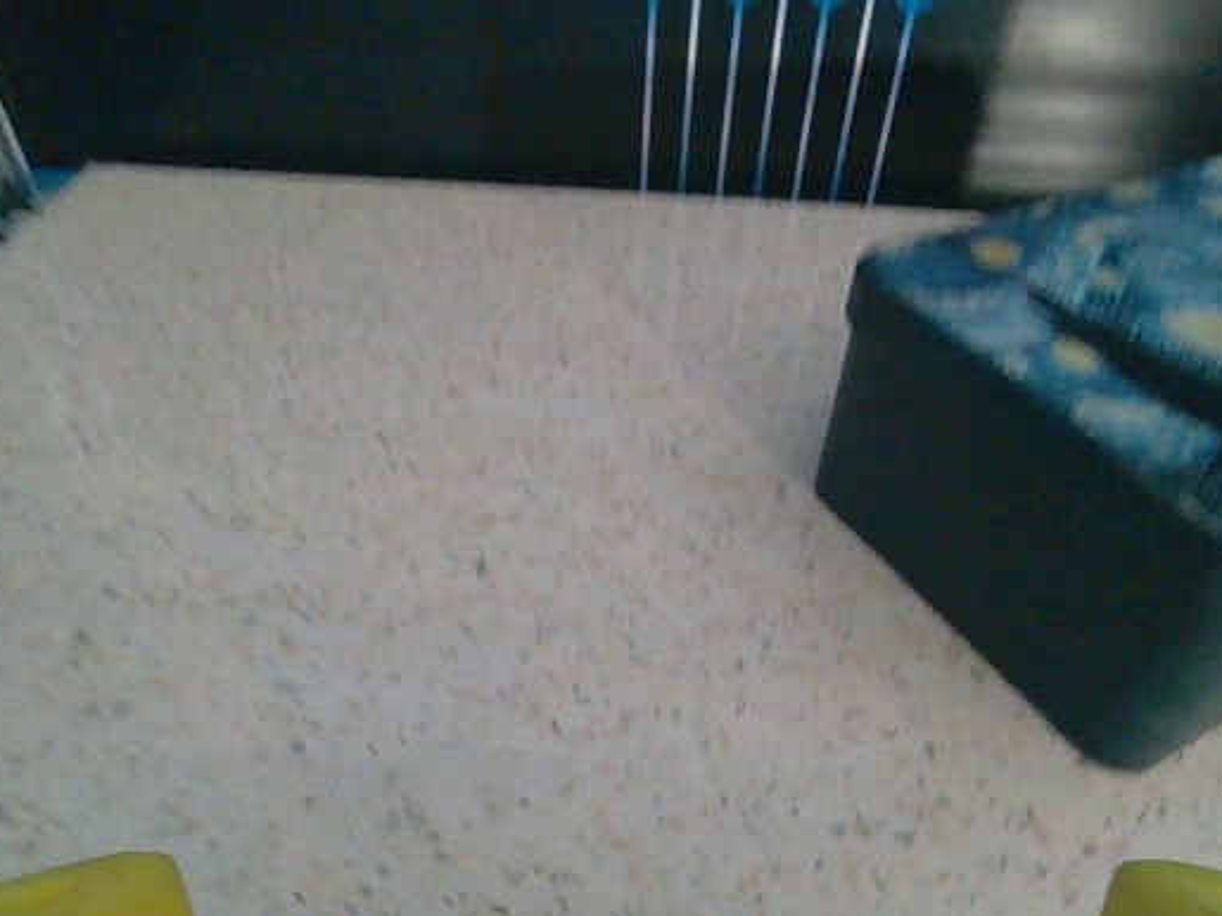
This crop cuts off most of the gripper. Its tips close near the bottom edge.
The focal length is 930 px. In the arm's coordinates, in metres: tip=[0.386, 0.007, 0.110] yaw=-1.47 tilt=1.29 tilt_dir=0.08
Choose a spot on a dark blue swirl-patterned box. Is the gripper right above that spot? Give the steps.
Dark blue swirl-patterned box: pixel (1104, 475)
Where the gripper would land: below the image
Error right in the image ≈ 0.095 m
Error up in the image ≈ 0.106 m
Image right, in the arm's axes = (cos(yaw), sin(yaw)) = (cos(-1.47), sin(-1.47)) = (0.101, -0.995)
Image up, in the arm's axes = (-sin(yaw), cos(yaw)) = (0.995, 0.101)
Move = error right × image right + error up × image up = 0.095 × (0.101, -0.995) + 0.106 × (0.995, 0.101) = (0.115, -0.084) m
Target = tip + move = (0.386, 0.007) + (0.115, -0.084) = (0.501, -0.077) m
Distance to move = √(0.115² + (-0.084)²) = 0.142 m
Lined up (within 0.02 m)? 0.142 ≥ 0.02, so no
